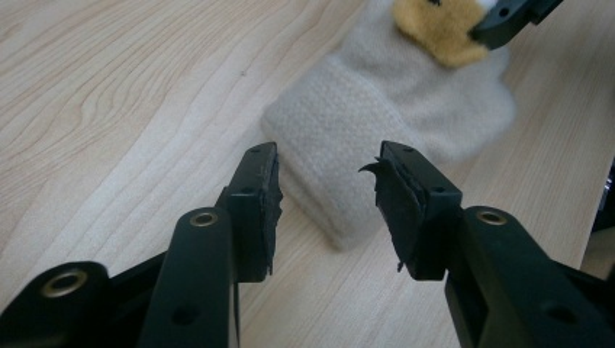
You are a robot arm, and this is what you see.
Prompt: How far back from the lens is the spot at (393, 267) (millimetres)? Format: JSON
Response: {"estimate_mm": 169}

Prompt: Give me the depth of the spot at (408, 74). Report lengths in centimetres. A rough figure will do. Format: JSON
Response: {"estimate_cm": 13}

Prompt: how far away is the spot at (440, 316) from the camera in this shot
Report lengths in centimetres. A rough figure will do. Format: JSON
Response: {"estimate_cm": 16}

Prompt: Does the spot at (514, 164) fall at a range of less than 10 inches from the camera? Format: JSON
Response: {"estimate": true}

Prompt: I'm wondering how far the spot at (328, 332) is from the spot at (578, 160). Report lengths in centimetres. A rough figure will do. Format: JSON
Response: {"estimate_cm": 21}

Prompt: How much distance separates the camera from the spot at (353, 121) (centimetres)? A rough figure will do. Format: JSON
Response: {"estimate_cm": 15}

